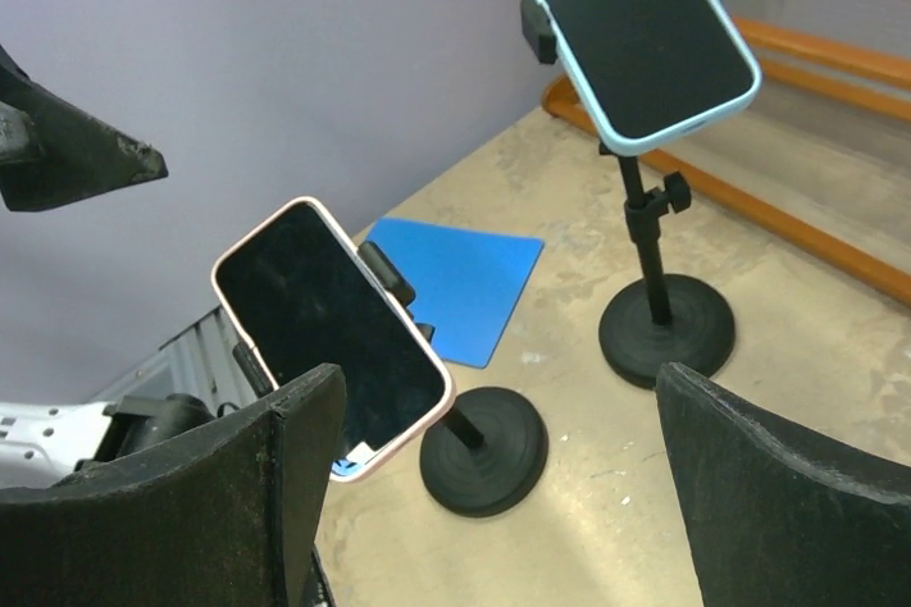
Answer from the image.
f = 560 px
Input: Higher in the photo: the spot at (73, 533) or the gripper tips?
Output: the gripper tips
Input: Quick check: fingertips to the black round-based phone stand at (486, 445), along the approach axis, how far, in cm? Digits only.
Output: 12.0
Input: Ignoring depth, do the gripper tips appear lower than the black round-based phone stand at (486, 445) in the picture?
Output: no
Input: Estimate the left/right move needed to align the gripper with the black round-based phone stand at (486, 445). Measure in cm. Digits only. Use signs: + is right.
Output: -1.5
